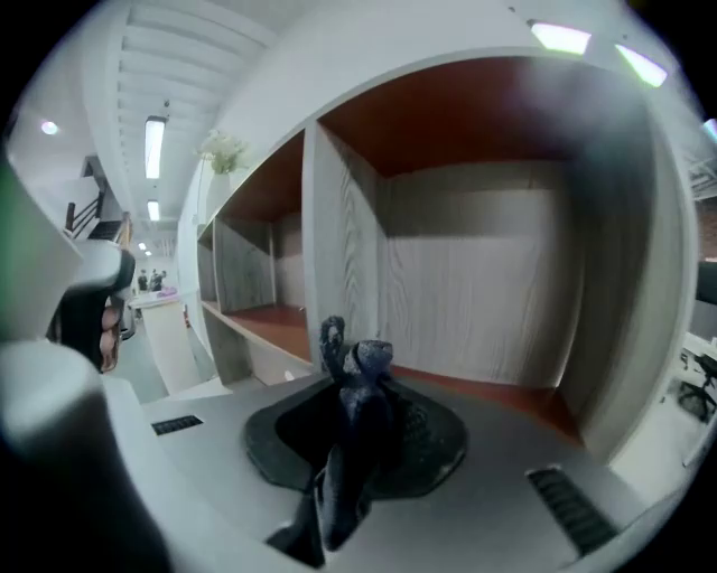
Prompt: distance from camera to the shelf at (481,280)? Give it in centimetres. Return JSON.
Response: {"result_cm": 17.3}

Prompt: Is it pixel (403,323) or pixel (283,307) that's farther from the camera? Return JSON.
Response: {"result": "pixel (283,307)"}

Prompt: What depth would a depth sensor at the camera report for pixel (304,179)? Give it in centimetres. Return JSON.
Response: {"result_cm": 11.3}

